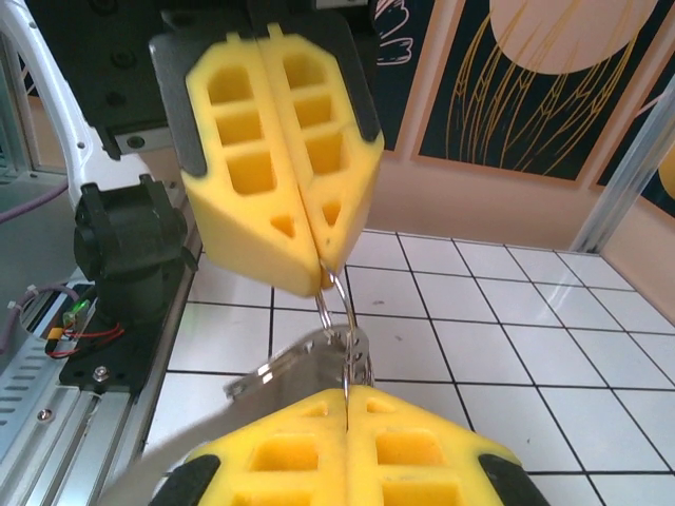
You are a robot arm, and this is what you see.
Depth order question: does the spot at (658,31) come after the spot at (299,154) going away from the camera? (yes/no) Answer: Yes
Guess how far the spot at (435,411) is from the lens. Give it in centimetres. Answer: ~41.7 cm
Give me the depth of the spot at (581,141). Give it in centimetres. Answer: ~71.9 cm
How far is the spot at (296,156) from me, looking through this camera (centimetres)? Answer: ~10.0 cm
